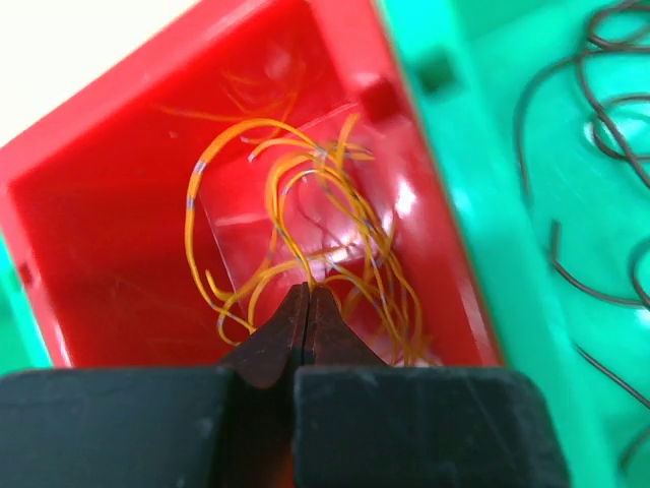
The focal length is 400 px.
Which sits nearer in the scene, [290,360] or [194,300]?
[290,360]

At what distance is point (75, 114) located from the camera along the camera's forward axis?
0.10 metres

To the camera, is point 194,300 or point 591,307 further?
point 194,300

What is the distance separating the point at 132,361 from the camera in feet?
0.42

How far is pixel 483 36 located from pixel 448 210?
8.1cm

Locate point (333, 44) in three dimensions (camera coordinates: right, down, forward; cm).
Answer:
(0.1, -3.6, 6.9)

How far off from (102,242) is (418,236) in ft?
0.35

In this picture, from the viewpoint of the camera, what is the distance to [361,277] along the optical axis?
15.0 centimetres

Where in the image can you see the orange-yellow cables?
[358, 219]

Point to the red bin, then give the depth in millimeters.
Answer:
(122, 234), 135 millimeters

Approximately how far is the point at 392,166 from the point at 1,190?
0.364 ft

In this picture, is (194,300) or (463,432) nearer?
(463,432)

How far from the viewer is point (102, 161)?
0.376ft

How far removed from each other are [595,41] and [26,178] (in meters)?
0.17

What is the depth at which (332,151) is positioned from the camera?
14.6cm

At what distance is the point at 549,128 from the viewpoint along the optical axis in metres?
0.12

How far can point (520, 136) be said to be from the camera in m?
0.12

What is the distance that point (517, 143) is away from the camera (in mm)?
123

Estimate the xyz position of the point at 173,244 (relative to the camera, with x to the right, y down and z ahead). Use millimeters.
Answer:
(-59, -2, 152)
